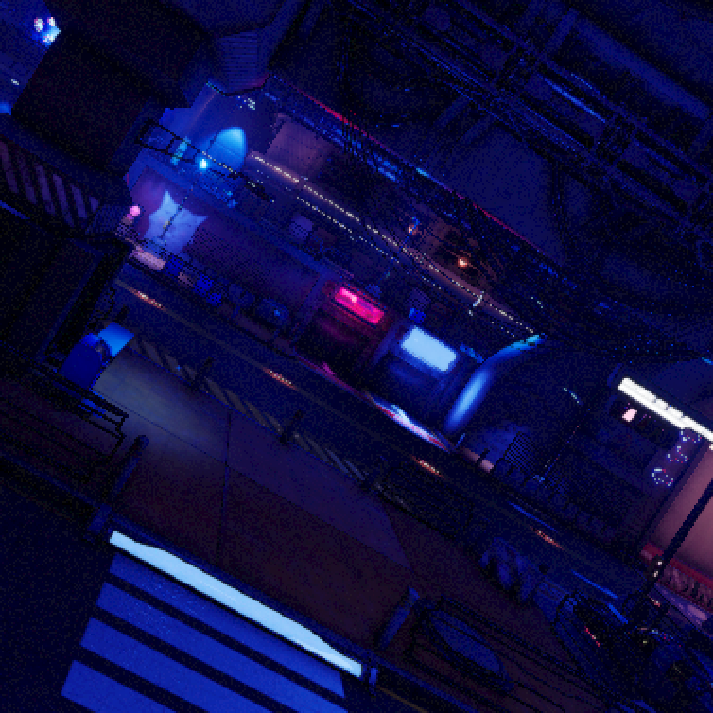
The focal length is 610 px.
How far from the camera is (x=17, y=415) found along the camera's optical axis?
9.80m

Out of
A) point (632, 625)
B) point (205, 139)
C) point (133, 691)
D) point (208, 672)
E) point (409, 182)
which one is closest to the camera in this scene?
point (133, 691)

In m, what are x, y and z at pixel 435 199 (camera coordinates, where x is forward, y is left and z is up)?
(31.44, -4.09, 8.35)

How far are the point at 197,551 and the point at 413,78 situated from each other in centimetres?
1168

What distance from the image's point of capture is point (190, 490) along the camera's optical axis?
11346mm

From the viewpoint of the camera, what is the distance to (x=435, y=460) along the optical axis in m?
29.8

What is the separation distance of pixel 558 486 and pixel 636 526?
4.73 meters

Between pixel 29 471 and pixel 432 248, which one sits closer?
pixel 29 471

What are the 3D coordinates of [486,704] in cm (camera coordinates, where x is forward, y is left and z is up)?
(1141, -209, -568)

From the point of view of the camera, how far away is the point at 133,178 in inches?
1281

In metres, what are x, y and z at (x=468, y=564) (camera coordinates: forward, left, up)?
(17.81, -2.89, -5.45)

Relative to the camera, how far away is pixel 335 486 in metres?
16.7

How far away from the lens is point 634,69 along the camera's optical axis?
13.7 meters

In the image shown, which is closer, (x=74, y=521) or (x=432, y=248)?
(x=74, y=521)

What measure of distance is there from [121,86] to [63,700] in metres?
10.0

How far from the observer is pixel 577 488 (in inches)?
1417

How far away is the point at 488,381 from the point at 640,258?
20.1m

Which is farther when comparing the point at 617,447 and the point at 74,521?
the point at 617,447

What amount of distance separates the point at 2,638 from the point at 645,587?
2182cm

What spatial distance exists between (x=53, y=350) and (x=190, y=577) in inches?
237

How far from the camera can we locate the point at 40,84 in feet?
35.1

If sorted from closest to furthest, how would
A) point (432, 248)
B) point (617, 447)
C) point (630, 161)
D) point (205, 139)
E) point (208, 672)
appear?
point (208, 672), point (630, 161), point (617, 447), point (432, 248), point (205, 139)

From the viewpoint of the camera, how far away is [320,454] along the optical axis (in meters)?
19.2
